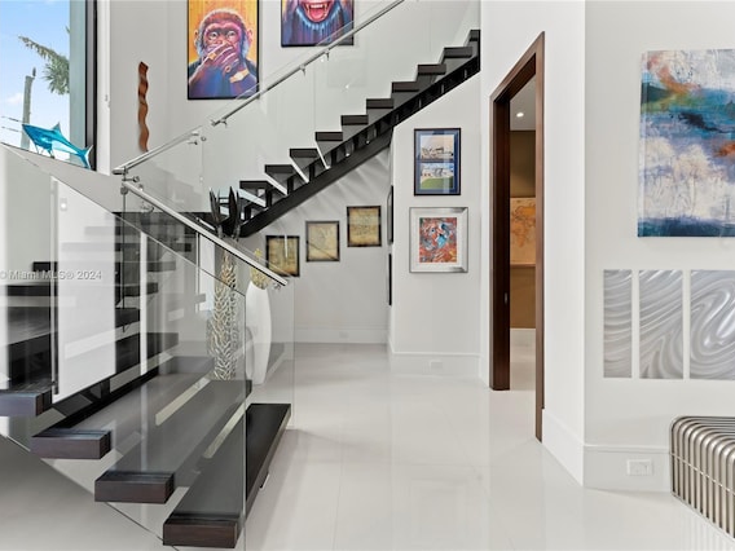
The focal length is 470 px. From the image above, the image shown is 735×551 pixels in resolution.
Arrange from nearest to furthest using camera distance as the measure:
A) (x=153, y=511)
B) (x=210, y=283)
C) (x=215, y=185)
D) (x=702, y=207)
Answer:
(x=153, y=511) → (x=210, y=283) → (x=702, y=207) → (x=215, y=185)

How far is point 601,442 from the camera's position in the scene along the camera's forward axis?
277 cm

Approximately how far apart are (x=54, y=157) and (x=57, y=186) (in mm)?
2792

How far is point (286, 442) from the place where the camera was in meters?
3.32

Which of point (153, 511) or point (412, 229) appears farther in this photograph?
point (412, 229)

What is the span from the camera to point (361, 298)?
7.51 metres

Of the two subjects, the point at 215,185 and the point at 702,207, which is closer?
the point at 702,207

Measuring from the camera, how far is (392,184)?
5.71 metres

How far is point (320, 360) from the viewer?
628cm

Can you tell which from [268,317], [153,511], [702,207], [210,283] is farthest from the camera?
[268,317]

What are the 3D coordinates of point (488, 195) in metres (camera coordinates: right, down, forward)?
(1.27, -0.84, 5.02)

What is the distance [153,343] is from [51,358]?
0.48 m

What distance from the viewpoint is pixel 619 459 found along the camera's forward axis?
2.75m

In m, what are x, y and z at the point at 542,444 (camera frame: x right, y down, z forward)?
(1.23, 1.19, 3.37)

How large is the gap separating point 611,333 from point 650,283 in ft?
1.17

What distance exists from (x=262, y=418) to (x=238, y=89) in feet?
19.9

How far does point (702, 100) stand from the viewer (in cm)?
273

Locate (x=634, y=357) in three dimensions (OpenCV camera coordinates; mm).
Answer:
(1536, 473, 2781)

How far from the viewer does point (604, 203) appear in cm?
279

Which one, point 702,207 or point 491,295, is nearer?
point 702,207

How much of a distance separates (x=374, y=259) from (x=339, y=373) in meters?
2.46

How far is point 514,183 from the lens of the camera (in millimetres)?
7557

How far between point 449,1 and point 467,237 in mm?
2943
